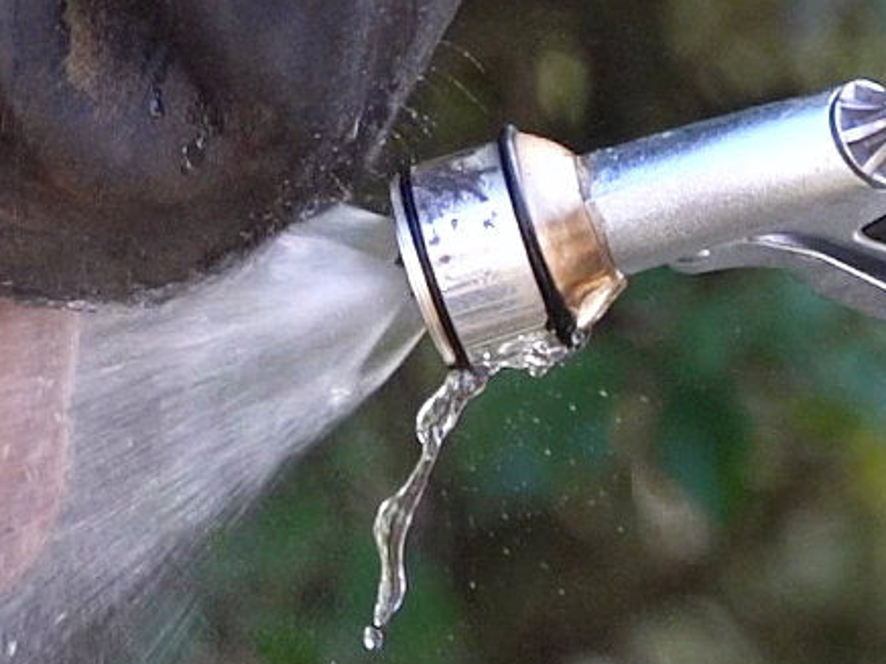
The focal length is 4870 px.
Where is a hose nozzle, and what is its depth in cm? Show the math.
Location: (504, 248)
Endpoints: (462, 155), (545, 344)
Span in pixels = sqrt((545 - 462)^2 + (344 - 155)^2) = 206 px
Physical span ≈ 4.6 cm
Distance from the camera = focal length * physical span / span in pixels = 4870 * 4.6 / 206 = 108.7 cm
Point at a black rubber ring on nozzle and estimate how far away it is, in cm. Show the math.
Location: (535, 246)
Endpoints: (504, 130), (567, 344)
Span in pixels = sqrt((567 - 504)^2 + (344 - 130)^2) = 223 px
Physical span ≈ 5.0 cm
Distance from the camera = focal length * physical span / span in pixels = 4870 * 5.0 / 223 = 109.2 cm
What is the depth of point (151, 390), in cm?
134.4
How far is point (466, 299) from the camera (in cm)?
108.8
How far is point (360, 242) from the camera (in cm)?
119.5
